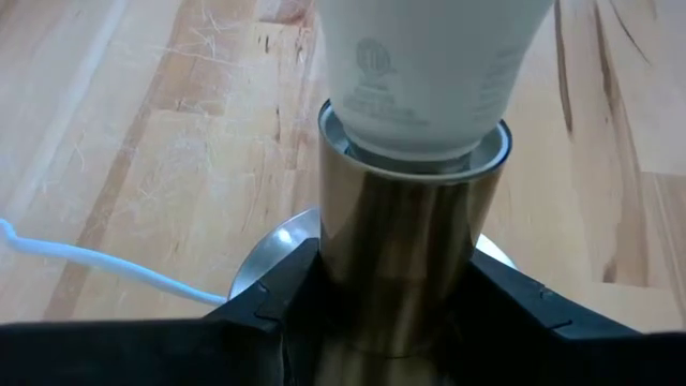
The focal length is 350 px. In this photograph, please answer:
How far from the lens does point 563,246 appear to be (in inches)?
7.58

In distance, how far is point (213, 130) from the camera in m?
0.209

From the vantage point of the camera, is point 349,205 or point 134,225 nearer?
point 349,205

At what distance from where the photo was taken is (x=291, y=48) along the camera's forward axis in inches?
9.32

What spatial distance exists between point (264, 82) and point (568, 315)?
0.211 metres

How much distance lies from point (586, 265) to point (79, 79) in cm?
32.3

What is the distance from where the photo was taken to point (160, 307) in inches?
6.65

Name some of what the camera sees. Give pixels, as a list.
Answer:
- cord [97, 263]

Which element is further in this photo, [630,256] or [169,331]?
[630,256]

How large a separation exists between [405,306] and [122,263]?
0.160 meters

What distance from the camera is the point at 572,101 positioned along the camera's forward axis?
0.232 metres

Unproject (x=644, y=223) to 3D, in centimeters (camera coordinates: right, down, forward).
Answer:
(17.4, 1.6, 20.0)

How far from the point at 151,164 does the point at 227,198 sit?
1.97 inches

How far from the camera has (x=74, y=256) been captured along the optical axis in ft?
0.575

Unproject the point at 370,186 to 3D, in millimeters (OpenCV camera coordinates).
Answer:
(4, -2, 63)

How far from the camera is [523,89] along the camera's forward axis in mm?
234

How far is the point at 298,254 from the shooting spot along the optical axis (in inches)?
3.65

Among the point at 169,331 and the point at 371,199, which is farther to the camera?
the point at 371,199
